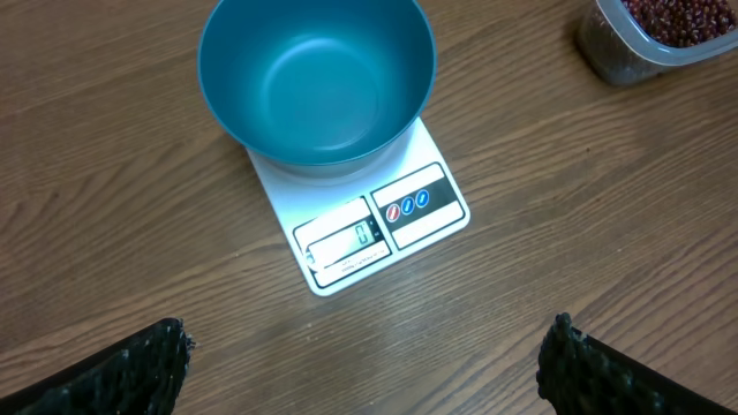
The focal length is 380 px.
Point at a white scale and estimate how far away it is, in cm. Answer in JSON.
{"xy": [362, 218], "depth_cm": 31.9}
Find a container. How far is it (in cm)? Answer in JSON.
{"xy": [629, 58], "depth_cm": 33.7}
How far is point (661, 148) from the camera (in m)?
0.370
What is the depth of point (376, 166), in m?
0.326
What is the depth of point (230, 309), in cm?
31.5
